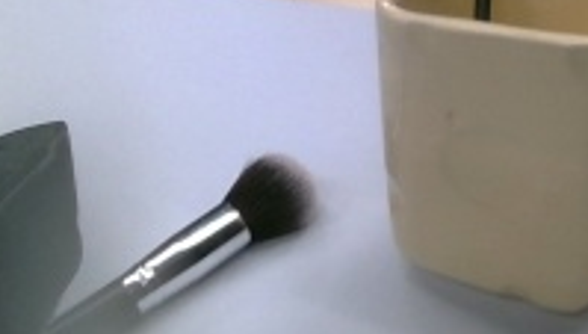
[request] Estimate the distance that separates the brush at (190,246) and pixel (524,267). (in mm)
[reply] Around 123mm, point to point.
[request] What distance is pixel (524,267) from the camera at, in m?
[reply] That's 0.209m.
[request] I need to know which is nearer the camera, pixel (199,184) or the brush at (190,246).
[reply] The brush at (190,246) is closest.
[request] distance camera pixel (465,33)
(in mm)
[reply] Its depth is about 170mm.
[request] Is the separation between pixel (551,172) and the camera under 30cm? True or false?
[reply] True.
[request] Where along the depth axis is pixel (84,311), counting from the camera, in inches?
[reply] It's about 9.4in away.
